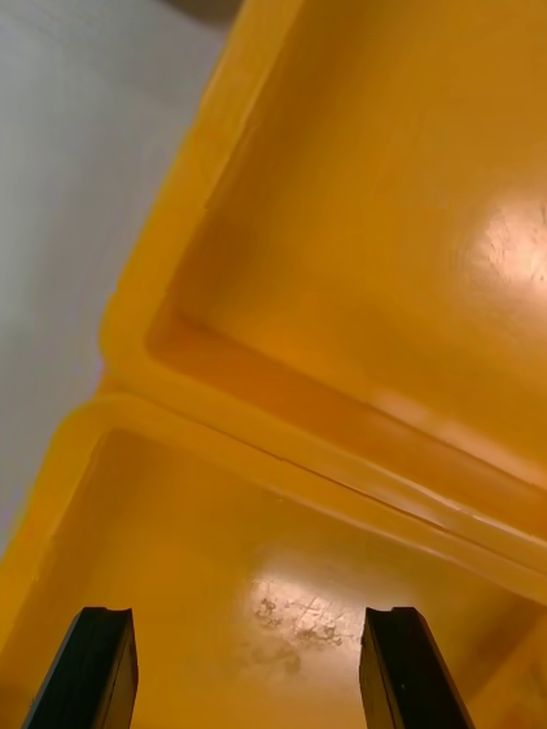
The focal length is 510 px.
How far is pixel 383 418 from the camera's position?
0.273 m

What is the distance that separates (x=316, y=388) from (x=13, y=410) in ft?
0.506

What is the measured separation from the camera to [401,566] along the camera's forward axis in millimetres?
311

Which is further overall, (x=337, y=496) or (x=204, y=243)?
(x=204, y=243)

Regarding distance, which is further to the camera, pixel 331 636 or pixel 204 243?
pixel 331 636

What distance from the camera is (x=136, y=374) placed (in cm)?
18.8

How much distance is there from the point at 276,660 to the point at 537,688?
0.541 ft

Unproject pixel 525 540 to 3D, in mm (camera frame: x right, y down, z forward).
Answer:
(113, 79, 231)

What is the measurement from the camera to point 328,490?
0.698 feet

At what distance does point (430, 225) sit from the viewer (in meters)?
0.247

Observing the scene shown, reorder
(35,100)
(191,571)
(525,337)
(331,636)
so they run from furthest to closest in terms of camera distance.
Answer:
(331,636), (191,571), (525,337), (35,100)

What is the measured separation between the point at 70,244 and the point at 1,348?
0.205ft

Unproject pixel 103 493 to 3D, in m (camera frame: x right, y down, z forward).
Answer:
(-0.094, 0.071, 0.275)

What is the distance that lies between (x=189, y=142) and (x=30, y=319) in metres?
0.127

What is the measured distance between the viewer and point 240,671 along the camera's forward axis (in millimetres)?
325

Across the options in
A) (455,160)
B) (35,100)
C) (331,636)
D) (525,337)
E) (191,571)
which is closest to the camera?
(35,100)

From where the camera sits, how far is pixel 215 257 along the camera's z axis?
9.53 inches

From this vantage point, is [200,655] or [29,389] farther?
[200,655]

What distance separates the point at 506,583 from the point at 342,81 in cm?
23.7

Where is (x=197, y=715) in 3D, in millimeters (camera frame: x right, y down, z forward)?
(-51, 236, 334)

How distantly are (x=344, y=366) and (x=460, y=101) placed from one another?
0.131 m

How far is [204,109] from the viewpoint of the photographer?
162 millimetres

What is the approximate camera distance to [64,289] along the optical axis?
0.237 meters
